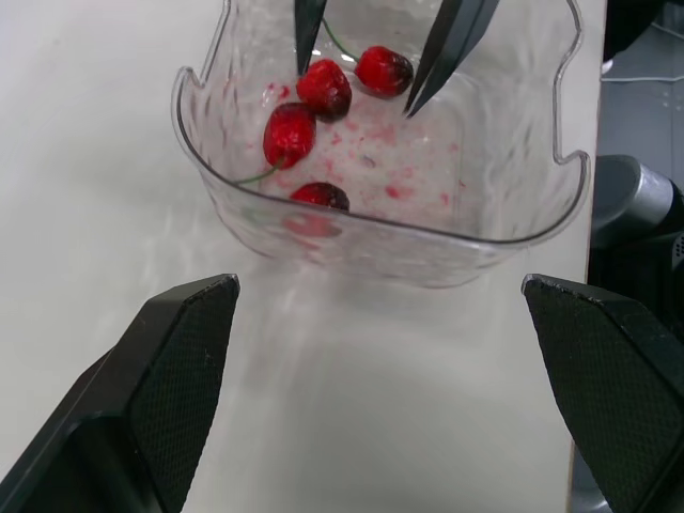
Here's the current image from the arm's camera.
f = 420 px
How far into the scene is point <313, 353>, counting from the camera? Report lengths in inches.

Around 7.4 in.

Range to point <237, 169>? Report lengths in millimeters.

The depth is 216 mm.

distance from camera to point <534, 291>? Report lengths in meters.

0.095 m, roughly.

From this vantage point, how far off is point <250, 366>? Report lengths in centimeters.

Close to 18.3 cm.

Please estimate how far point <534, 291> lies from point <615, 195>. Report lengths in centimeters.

Looks like 36.0 cm.

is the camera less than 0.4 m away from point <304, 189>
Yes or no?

yes

